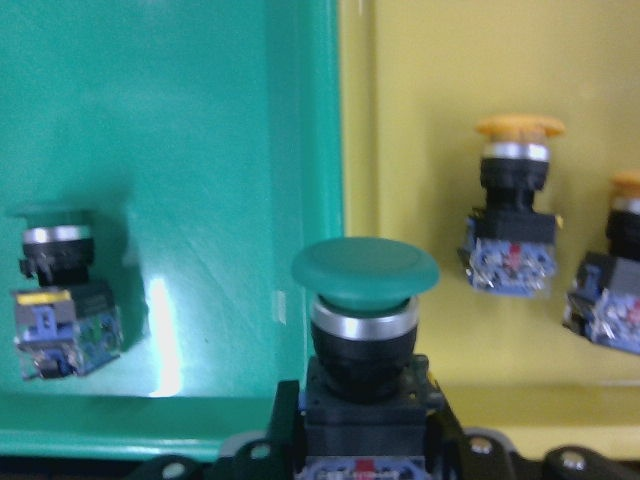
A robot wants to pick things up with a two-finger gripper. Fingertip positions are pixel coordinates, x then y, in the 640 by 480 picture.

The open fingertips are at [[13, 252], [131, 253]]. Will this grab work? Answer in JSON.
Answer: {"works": true}

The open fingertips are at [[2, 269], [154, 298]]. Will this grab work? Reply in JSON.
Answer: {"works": true}

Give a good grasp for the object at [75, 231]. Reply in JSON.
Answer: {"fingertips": [[3, 289], [153, 291]]}

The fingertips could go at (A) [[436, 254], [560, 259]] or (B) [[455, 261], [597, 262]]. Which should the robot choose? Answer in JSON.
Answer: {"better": "A", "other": "blocked"}

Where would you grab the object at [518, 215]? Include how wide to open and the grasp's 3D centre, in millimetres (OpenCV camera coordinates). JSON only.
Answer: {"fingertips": [[440, 205], [566, 213]], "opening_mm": 61, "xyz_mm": [88, -15, 225]}

